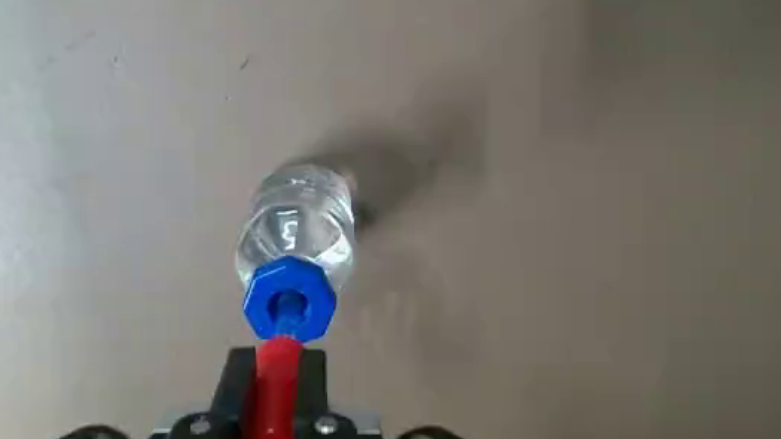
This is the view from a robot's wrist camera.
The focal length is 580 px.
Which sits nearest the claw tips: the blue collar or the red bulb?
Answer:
the red bulb
